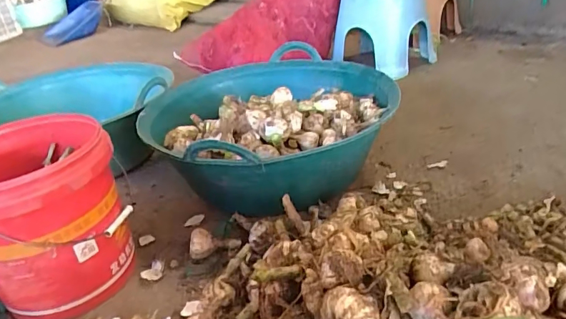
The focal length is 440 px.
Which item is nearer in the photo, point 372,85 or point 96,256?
point 96,256

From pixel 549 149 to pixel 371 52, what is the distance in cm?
86.5

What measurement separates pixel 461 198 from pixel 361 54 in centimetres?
100.5

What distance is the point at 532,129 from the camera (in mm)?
1106

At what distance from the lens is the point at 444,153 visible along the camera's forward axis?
1045 mm

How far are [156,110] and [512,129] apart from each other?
87.5 centimetres

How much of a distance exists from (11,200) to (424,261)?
20.86 inches

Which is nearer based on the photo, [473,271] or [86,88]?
[473,271]

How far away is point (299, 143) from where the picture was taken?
0.876m

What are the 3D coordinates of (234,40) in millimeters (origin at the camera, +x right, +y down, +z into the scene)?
(-171, -417, 1548)

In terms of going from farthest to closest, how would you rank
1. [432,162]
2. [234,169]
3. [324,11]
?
[324,11]
[432,162]
[234,169]

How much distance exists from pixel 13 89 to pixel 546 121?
1.514 m

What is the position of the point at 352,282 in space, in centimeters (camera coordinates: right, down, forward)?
(7.2, 12.7, 45.6)

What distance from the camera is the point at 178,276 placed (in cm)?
76.4

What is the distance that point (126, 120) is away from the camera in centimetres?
107.3

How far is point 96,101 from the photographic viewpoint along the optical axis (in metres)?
1.393

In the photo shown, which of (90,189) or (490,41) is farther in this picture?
(490,41)

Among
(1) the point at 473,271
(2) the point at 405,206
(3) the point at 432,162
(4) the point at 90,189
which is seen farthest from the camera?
(3) the point at 432,162

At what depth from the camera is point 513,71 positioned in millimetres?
1546

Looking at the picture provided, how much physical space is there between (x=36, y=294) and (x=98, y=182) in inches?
7.57

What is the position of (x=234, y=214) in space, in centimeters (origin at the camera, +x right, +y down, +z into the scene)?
(-9.7, 10.9, 87.9)

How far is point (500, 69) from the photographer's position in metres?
1.588

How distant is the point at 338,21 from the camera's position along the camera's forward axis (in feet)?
5.417
